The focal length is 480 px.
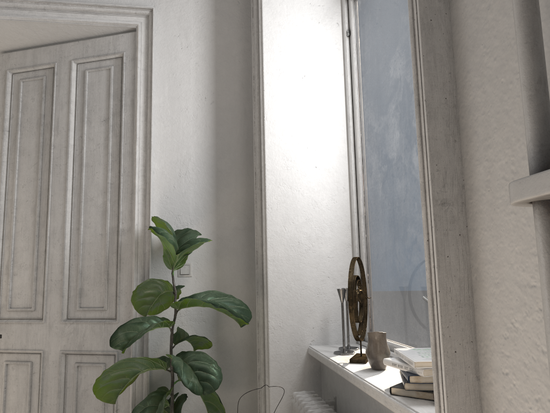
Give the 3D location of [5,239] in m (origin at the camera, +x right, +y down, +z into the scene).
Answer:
(-1.69, 0.18, 2.98)

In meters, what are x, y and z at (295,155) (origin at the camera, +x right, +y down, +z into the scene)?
(0.11, -0.30, 2.55)

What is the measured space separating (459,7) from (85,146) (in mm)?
2697

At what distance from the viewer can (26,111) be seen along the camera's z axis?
3.07 meters

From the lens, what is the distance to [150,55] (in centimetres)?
286

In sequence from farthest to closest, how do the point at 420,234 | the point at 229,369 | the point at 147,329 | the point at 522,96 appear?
the point at 229,369, the point at 147,329, the point at 420,234, the point at 522,96

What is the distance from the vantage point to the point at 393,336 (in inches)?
83.1

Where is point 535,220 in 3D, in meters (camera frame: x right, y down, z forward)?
(0.23, 0.01, 0.42)

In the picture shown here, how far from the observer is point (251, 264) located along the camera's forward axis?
2.80 m

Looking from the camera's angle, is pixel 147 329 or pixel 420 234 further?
pixel 147 329

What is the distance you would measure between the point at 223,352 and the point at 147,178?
1085mm

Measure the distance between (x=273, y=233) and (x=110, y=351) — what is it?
45.2 inches

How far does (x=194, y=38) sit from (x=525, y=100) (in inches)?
110

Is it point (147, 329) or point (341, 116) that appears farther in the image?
point (341, 116)

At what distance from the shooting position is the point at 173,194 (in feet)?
9.16

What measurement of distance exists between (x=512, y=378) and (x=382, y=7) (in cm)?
207

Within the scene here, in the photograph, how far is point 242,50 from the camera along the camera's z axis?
2984mm

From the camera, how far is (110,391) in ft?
7.87

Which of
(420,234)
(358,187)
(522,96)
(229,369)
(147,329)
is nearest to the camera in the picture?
(522,96)

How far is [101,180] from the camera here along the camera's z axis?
2.86 meters

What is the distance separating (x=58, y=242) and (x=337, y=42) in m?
2.01

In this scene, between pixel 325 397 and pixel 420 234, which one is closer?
pixel 420 234

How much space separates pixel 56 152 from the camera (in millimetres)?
2942
